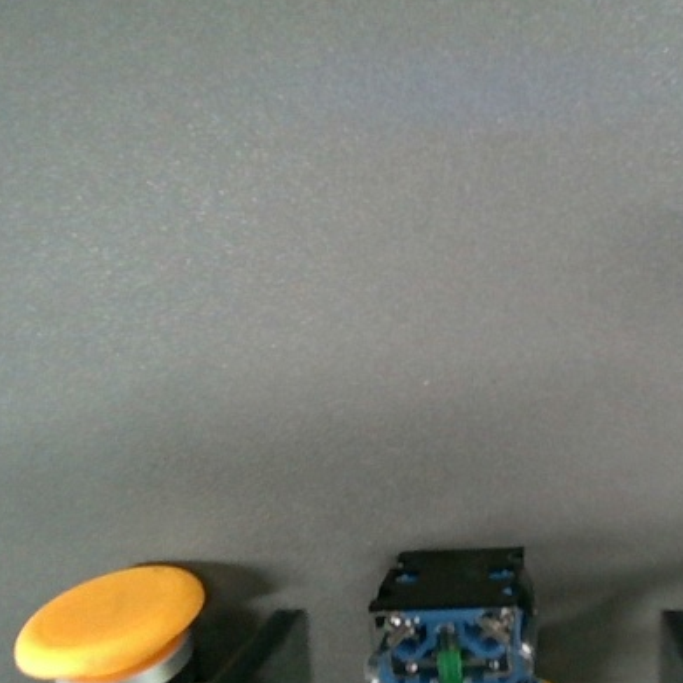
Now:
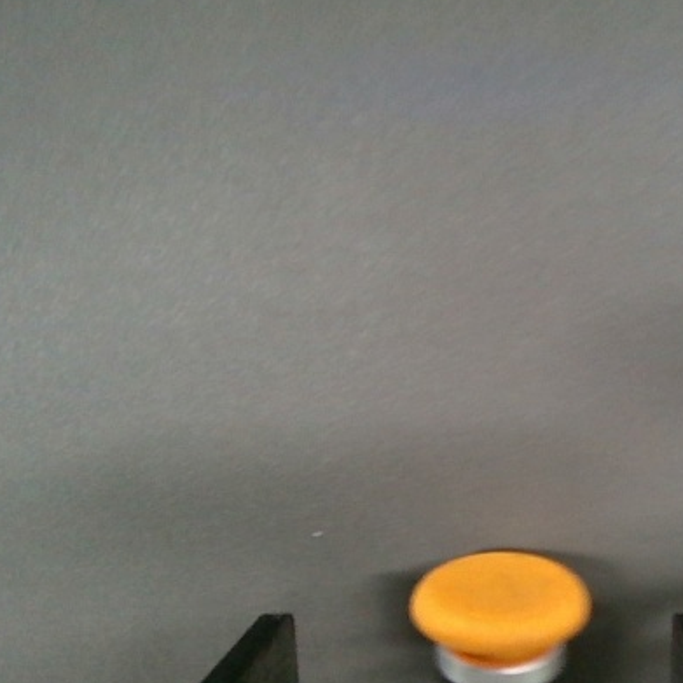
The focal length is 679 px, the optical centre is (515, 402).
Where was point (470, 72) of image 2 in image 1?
[13, 98]
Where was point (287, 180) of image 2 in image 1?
out of view
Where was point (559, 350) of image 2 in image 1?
[159, 370]
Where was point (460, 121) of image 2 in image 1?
[15, 150]
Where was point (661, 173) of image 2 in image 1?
[219, 188]
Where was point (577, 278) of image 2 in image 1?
[161, 299]
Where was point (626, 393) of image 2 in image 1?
[230, 408]
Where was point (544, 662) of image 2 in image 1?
[148, 674]
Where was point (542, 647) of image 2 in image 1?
[139, 661]
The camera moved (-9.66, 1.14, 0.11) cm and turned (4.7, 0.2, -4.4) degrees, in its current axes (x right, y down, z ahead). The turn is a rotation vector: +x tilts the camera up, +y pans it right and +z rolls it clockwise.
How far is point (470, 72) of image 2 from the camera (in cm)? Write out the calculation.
Match in image 1: (13, 98)
Lens distortion: small
Without the rotation = (13, 98) rotated by (-4.7, -0.2, 4.4) degrees = (49, 126)
Shift in x = 49 - 470 = -421 px
Pixels from centre = 49 - 515 = -466 px
Depth = (focal length · move right - pixels from centre · move ahead) / shift = (679 · (-9.66) - (-466) · 0.11) / (-421) = (-6559.14 - (-51.26)) / (-421) = -6507.88 / (-421) = 15.5 cm
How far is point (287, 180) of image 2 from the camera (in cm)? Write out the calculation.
Match in image 1: out of view, so can't triangulate
Depth by eye ≈ 15.9 cm
